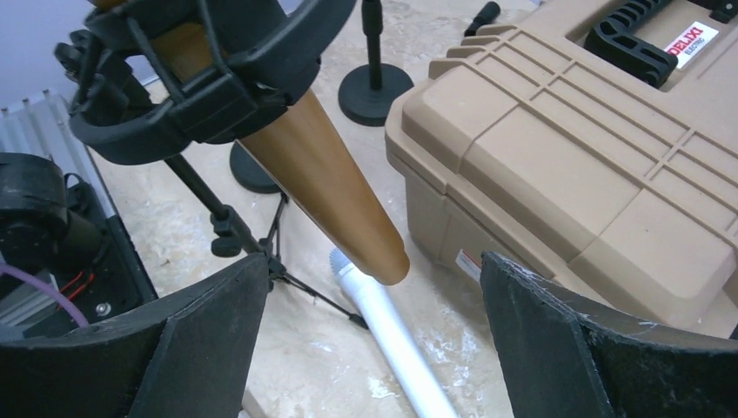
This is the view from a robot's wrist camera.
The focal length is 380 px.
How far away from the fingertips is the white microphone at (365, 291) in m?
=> About 0.231m.
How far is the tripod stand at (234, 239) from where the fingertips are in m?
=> About 0.175m.
